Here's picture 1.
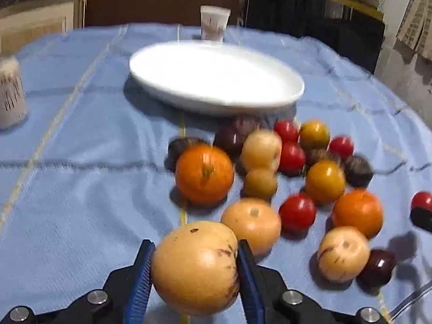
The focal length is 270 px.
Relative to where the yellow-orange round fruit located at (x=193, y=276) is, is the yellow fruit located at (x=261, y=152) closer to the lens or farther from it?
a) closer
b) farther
b
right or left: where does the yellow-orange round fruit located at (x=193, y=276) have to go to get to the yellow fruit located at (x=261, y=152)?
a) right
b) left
a
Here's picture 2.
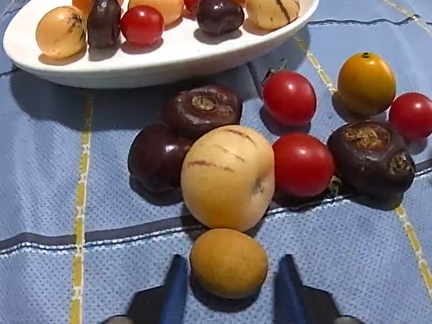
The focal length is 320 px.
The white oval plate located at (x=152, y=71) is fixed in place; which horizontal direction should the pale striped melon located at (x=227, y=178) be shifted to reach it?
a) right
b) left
b
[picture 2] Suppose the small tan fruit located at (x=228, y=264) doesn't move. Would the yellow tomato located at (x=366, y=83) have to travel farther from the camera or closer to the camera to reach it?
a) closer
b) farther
a
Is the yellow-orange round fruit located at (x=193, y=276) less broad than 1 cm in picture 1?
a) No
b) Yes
a
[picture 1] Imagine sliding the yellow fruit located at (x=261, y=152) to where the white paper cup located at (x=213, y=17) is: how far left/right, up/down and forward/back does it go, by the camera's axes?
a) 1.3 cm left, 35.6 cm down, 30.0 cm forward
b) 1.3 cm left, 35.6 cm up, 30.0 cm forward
b
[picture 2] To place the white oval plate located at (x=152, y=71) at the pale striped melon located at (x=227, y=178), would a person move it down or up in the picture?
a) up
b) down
b
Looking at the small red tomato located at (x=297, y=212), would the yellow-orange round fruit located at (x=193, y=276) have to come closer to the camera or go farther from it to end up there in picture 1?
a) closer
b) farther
b
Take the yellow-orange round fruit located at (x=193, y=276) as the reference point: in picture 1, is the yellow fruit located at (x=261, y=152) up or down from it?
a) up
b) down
a
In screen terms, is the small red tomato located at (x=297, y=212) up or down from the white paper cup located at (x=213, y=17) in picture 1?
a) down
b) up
a
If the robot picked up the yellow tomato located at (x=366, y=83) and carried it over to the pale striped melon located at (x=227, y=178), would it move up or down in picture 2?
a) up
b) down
b
